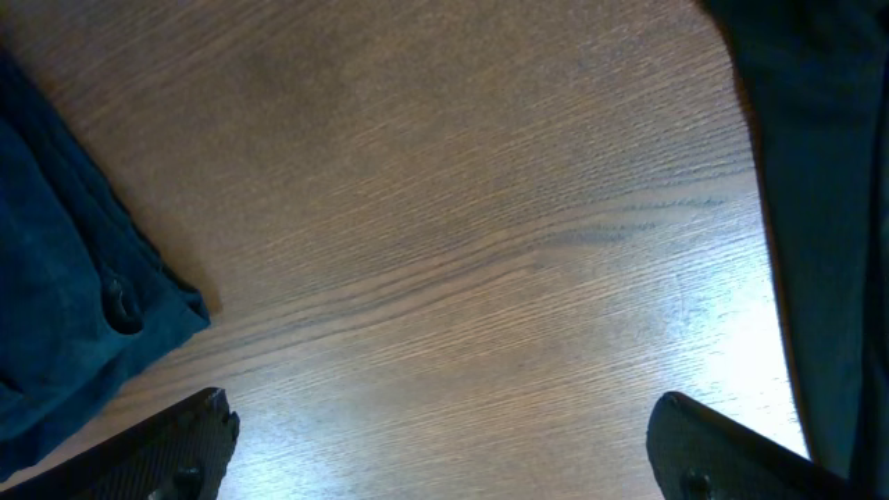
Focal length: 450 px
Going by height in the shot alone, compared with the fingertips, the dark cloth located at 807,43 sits higher.
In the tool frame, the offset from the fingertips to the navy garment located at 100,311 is 8.6 inches left, 3.3 inches down and 6.6 inches forward.
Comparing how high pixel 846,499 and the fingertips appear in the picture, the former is lower.
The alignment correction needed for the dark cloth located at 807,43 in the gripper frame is 6.3 inches right and 2.8 inches up.
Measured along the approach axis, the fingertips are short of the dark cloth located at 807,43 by 5.7 inches.
